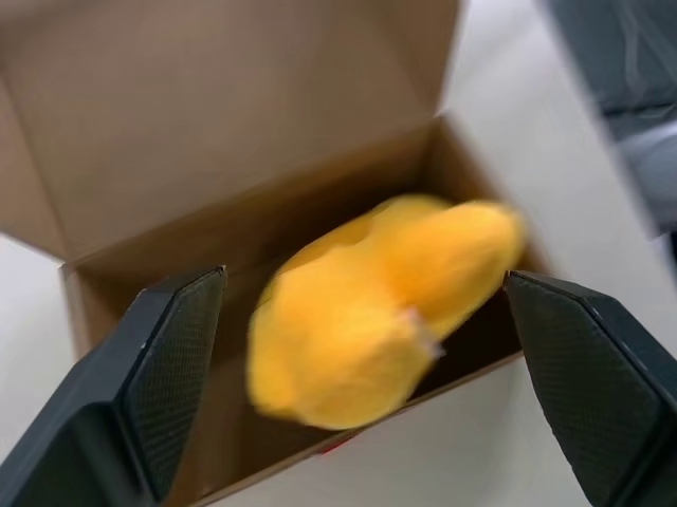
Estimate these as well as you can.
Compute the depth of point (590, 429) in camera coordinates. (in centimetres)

7 cm

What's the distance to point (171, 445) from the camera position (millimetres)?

67 mm

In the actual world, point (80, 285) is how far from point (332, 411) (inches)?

4 in

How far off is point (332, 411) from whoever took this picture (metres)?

0.13 m

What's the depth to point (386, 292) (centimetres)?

13 cm

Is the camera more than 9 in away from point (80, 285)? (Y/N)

N

